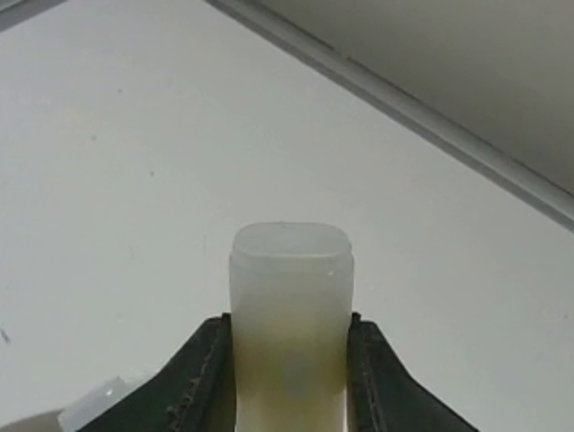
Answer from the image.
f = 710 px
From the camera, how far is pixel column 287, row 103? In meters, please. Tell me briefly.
Close to 0.480 m.
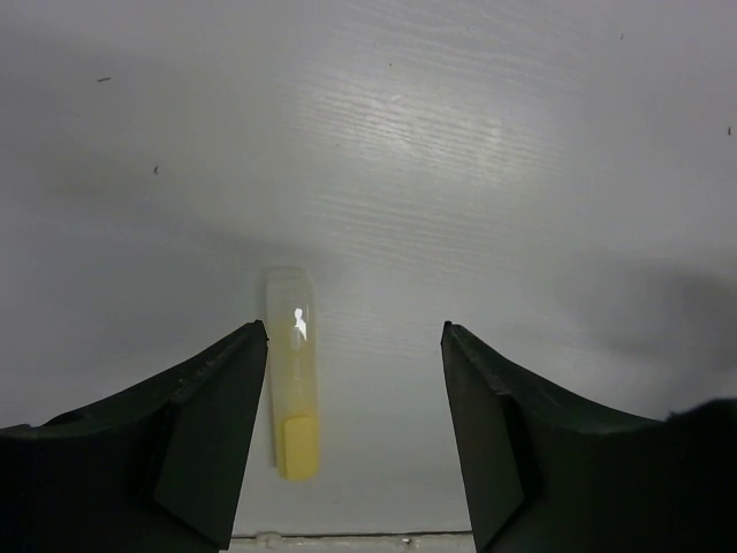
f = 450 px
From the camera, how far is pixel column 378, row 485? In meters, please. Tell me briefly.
Close to 0.283 m.
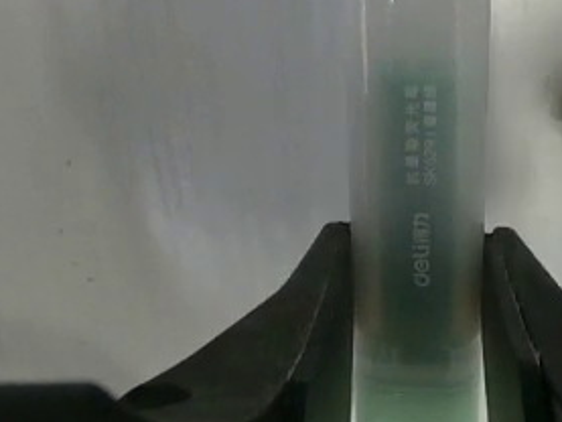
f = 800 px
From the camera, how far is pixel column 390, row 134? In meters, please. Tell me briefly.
Close to 0.134 m.
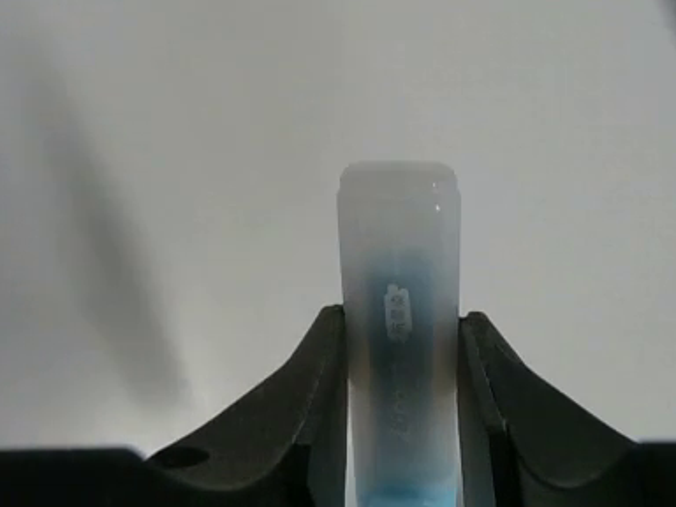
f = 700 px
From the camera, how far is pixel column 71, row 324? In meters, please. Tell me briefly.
Close to 0.317 m.
